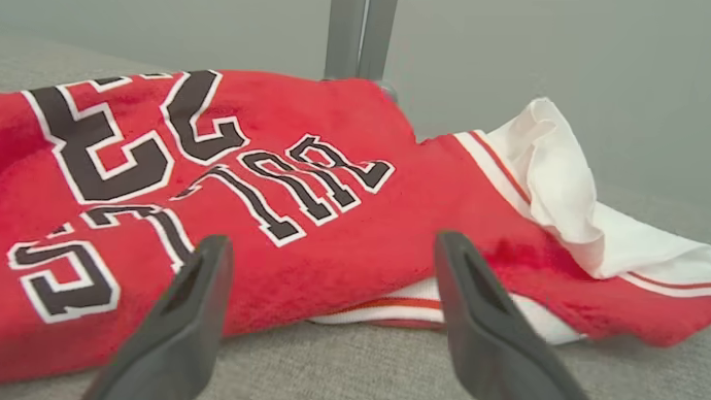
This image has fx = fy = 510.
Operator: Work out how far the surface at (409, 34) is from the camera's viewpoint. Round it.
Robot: 52 centimeters
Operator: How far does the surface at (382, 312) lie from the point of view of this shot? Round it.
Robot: 18 centimeters
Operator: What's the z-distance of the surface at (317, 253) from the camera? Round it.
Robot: 18 centimeters
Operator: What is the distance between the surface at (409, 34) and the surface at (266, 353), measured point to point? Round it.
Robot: 42 centimeters
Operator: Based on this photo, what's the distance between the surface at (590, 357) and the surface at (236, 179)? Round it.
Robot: 15 centimeters
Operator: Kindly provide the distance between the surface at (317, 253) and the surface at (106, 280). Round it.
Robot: 7 centimeters
